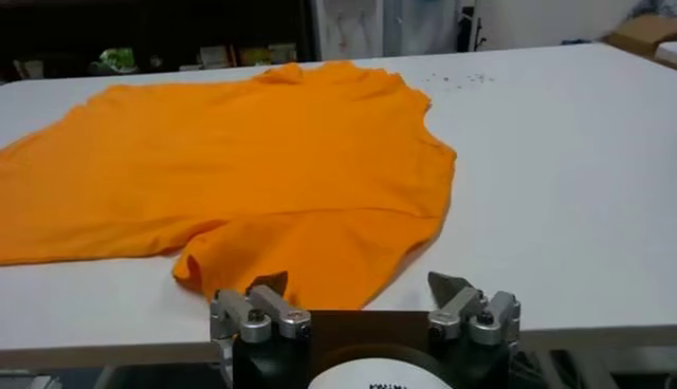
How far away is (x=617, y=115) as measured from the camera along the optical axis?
41.6 centimetres

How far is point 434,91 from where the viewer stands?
51.9 centimetres

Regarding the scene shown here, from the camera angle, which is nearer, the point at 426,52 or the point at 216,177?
the point at 216,177

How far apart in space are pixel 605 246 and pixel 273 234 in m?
0.246

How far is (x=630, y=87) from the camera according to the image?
19.04 inches

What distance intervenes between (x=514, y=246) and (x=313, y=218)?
0.508ft

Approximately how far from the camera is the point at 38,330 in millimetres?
220

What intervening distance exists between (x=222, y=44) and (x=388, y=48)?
2.957ft

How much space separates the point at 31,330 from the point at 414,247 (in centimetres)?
26.0

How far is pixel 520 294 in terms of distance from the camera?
223 millimetres

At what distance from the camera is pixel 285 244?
0.858ft

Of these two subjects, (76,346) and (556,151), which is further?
(556,151)

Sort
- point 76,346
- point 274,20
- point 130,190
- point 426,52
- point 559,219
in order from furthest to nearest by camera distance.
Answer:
point 426,52, point 274,20, point 130,190, point 559,219, point 76,346

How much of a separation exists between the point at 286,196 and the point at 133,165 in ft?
0.640

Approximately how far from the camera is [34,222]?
308 millimetres

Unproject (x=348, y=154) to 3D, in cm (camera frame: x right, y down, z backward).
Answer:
(0.7, -4.4, -37.5)

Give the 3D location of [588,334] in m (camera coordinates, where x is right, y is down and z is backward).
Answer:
(0.147, 0.083, -0.205)

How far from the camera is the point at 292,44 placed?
186.6cm

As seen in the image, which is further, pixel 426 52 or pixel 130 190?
pixel 426 52

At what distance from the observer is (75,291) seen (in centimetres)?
24.4

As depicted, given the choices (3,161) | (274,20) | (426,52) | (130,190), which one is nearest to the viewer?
(130,190)

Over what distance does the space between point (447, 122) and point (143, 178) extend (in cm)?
35.6

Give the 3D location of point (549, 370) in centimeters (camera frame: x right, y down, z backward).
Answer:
(49.1, 41.4, -81.3)
